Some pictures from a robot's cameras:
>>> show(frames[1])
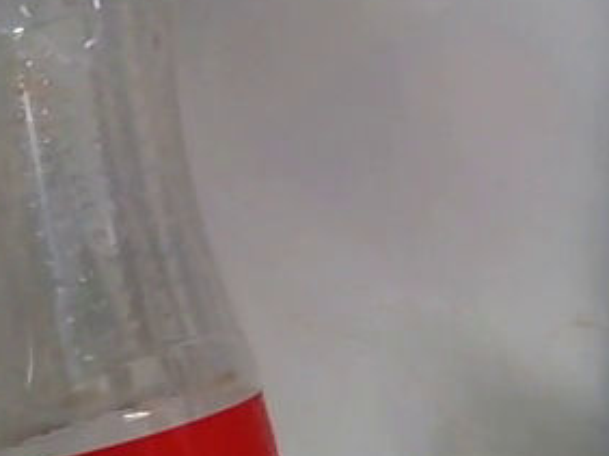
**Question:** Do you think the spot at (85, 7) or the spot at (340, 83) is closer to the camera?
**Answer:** the spot at (85, 7)

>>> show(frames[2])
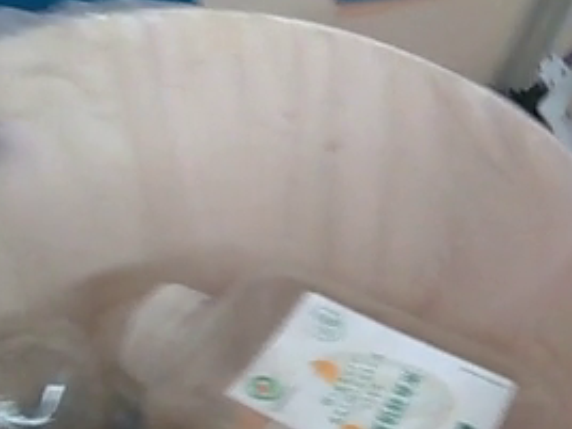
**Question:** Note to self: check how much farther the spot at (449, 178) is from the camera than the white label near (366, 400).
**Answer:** 5.1 centimetres

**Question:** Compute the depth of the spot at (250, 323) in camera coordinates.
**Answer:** 32.2 centimetres

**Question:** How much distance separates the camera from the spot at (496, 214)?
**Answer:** 33.3 centimetres

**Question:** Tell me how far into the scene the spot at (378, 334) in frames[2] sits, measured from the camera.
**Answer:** 31.3 centimetres

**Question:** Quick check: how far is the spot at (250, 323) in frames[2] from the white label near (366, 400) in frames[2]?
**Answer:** 5.6 centimetres

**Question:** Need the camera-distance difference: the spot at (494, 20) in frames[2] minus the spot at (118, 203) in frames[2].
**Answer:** 45.1 centimetres

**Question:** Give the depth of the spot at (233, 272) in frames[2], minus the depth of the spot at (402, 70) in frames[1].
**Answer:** 12.1 centimetres

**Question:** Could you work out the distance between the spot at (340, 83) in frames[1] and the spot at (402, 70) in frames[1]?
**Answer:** 2.6 centimetres

